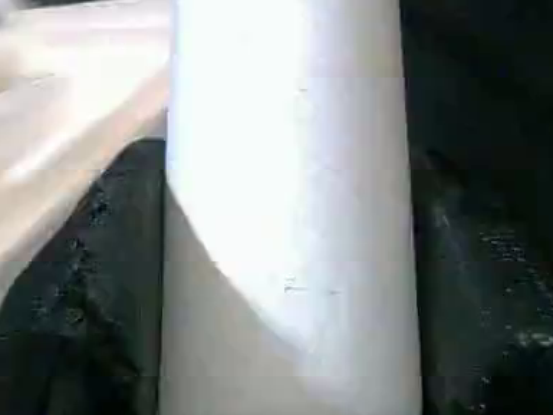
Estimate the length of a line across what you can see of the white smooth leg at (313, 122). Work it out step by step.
Physical size ≈ 3.8 cm
Edge pixels: (170, 122), (404, 122)
Apparent size = 404 - 170 = 234 px
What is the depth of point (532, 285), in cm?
6.6
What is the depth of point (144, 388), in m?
0.074
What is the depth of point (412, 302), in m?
0.082
